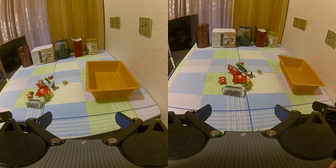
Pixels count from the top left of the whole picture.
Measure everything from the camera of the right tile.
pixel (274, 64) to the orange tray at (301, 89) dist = 0.257 m
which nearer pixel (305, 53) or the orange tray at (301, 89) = the orange tray at (301, 89)
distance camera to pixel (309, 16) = 0.469 m
